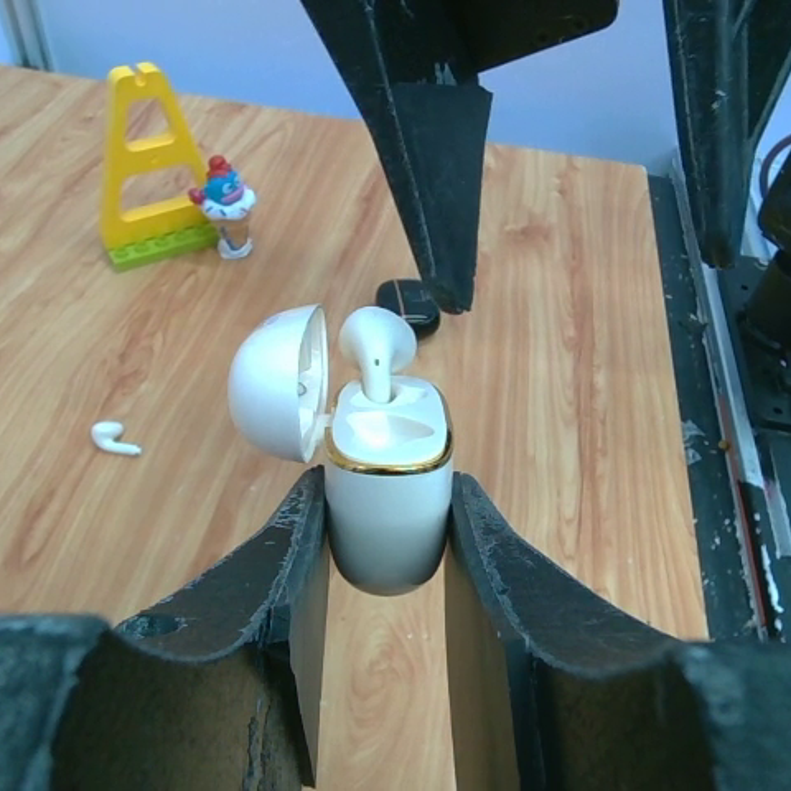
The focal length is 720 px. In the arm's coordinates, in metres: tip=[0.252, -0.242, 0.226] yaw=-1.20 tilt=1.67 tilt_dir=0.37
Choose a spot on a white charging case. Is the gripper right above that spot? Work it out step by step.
White charging case: at (388, 440)
Going straight down, the gripper lands at: (391, 485)
Gap right in the picture ≈ -0.001 m
Gap up in the picture ≈ -0.014 m (as if seen from straight overhead; perspective puts the point's pixel above the landing spot)
Picture right, in the arm's axes = (cos(yaw), sin(yaw)) = (cos(-1.20), sin(-1.20)) = (0.362, -0.932)
Picture up, in the arm's axes = (-sin(yaw), cos(yaw)) = (0.932, 0.362)
Move = gap right · picture right + gap up · picture up = -0.001 · (0.362, -0.932) + (-0.014) · (0.932, 0.362) = (-0.013, -0.004) m
New position = tip + move = (0.252, -0.242) + (-0.013, -0.004) = (0.239, -0.246) m
Length of the move = √((-0.013)² + (-0.004)²) = 0.014 m
Lined up (within 0.02 m)? 0.014 < 0.02, so yes
